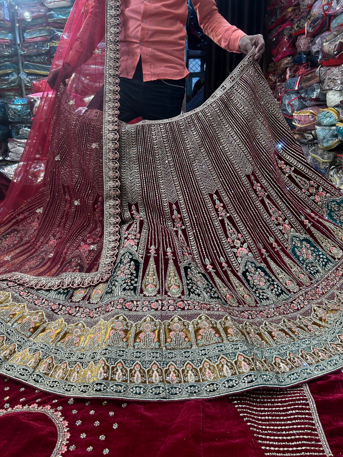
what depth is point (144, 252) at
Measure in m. Somewhere near 1.477 meters.
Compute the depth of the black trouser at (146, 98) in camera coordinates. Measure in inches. 67.9 inches or so.
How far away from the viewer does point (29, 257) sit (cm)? The camera is 162.1 centimeters from point (29, 257).
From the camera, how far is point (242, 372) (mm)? It's roughly 1102 millimeters from the lens.
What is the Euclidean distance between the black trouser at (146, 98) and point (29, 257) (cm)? Looks like 86.2 centimeters.
